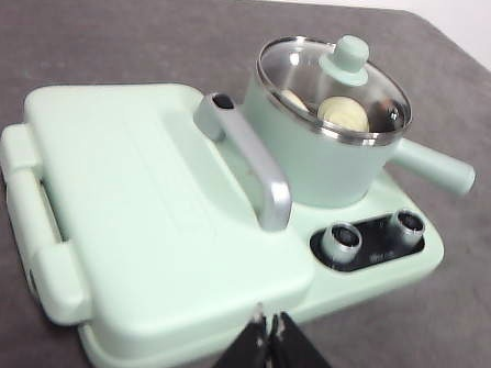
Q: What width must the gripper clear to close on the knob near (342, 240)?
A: 3.3 cm
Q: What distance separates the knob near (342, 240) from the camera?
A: 43.8 cm
